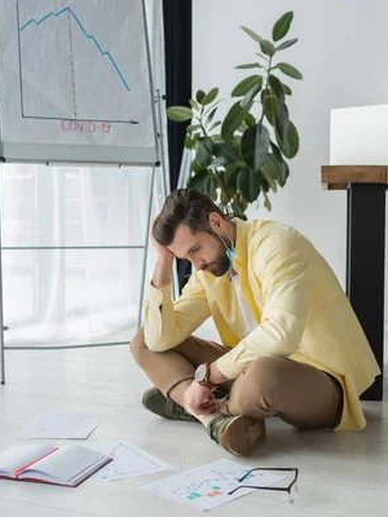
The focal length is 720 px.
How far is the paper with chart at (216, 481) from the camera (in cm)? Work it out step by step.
Opposite edges: (145, 487), (288, 481)
Real span ~ 32.0 cm
Span in the image = sqrt((288 - 145)**2 + (487 - 481)**2) = 143 px
Distance from the camera = focal length * real span / span in the image = 720 * 32.0 / 143 = 161.1 cm
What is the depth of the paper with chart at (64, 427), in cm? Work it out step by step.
Opposite edges: (25, 424), (97, 426)
Real span ~ 20.7 cm
Span in the image = sqrt((97 - 25)**2 + (426 - 424)**2) = 72 px
Distance from the camera = focal length * real span / span in the image = 720 * 20.7 / 72 = 207.0 cm
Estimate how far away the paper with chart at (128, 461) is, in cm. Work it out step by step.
Opposite edges: (95, 477), (168, 463)
Real span ~ 18.0 cm
Span in the image = sqrt((168 - 95)**2 + (477 - 463)**2) = 74 px
Distance from the camera = focal length * real span / span in the image = 720 * 18.0 / 74 = 175.1 cm
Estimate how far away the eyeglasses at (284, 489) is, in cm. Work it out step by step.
Opposite edges: (228, 491), (294, 499)
Real span ~ 14.7 cm
Span in the image = sqrt((294 - 228)**2 + (499 - 491)**2) = 66 px
Distance from the camera = focal length * real span / span in the image = 720 * 14.7 / 66 = 160.4 cm
